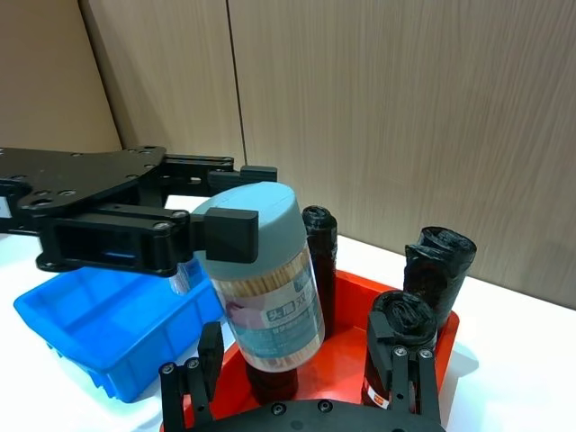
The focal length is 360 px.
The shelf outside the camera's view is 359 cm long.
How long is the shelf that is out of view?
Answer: The shelf is 359 cm long.
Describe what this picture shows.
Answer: A black robotic gripper holds a clear container with a pale blue lid, filled with thin sticks, above a red bin with dark bottle-like objects in it, next to a blue bin on a white surface.
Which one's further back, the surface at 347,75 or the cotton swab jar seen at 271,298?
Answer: the surface at 347,75
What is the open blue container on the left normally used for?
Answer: It is normally used for holding or storing small items.
